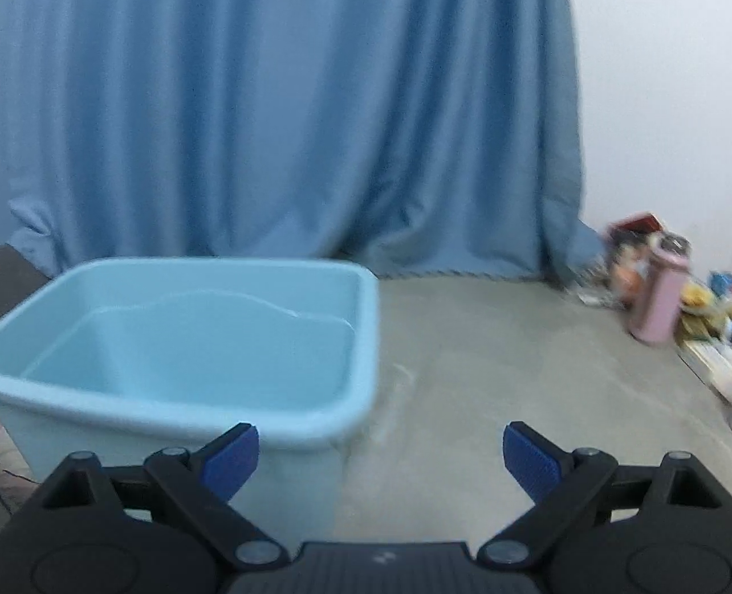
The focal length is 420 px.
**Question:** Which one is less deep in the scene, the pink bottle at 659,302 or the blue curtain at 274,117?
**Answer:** the pink bottle

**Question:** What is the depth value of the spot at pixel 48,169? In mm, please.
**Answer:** ~712 millimeters

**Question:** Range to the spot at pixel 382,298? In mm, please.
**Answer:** ~737 millimeters

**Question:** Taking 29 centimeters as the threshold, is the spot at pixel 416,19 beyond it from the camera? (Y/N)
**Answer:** Y

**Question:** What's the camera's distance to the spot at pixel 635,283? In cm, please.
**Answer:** ~73.8 centimeters

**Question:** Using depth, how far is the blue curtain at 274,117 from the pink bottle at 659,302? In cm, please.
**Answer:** ~74.5 centimeters

